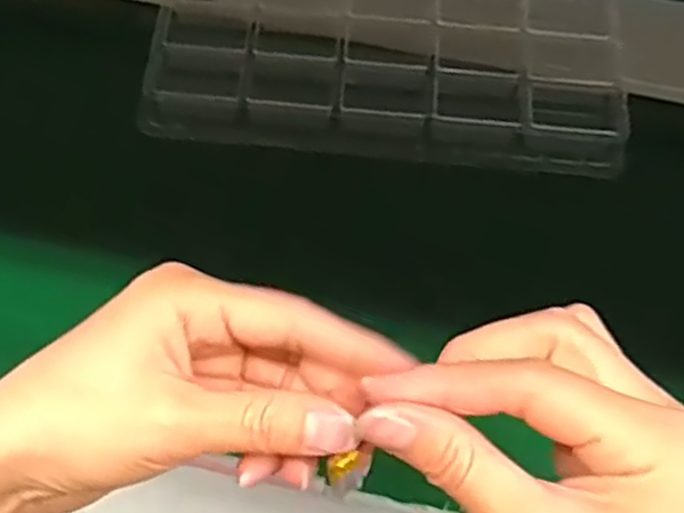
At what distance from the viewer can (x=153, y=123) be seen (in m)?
0.504

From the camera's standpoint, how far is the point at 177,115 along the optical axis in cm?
50.0

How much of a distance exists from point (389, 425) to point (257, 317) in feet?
0.177

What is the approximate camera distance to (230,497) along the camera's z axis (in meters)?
0.398

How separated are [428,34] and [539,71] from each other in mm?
72

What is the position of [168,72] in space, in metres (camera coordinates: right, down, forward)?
(-0.110, -0.114, 0.501)

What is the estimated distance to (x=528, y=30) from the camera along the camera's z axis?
1.715 ft

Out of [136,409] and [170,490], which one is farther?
[170,490]

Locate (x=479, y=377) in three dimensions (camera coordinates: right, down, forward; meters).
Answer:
(0.037, 0.034, 0.220)

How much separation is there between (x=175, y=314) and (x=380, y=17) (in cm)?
34.0

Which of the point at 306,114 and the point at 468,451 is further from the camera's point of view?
the point at 306,114

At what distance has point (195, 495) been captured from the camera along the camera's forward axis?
1.307 feet

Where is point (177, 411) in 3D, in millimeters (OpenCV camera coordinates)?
(-48, 45, 224)

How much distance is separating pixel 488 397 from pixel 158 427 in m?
0.093

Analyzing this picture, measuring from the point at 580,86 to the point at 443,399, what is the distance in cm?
34.1

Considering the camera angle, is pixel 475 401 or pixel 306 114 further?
pixel 306 114

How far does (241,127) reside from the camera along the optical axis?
0.514 metres

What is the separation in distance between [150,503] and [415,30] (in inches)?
12.91

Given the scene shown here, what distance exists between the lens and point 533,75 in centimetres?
51.2

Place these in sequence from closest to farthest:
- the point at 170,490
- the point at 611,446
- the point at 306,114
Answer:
the point at 611,446, the point at 170,490, the point at 306,114

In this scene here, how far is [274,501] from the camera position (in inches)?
15.65

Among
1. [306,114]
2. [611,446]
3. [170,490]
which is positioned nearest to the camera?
[611,446]

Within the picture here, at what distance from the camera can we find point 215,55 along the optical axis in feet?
1.663
